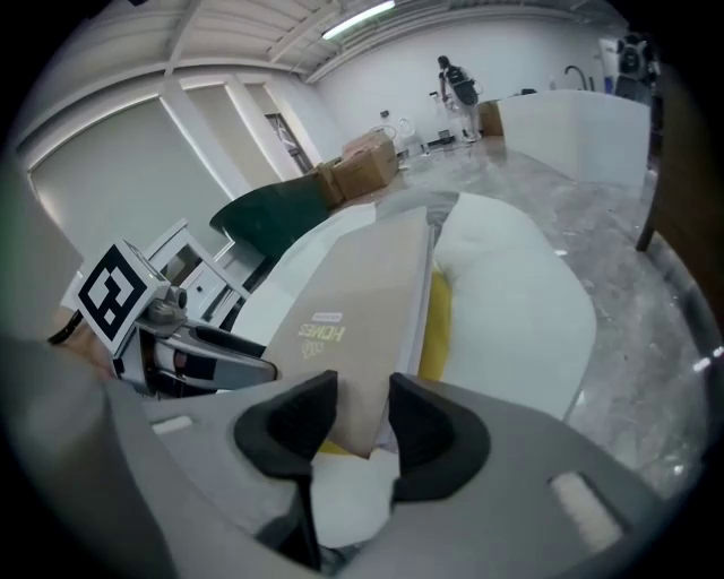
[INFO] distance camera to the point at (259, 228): 125 centimetres
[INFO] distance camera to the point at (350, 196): 206 centimetres
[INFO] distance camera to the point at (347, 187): 197 centimetres
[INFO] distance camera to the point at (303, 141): 245 centimetres
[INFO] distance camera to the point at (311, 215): 161 centimetres
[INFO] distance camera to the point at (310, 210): 159 centimetres
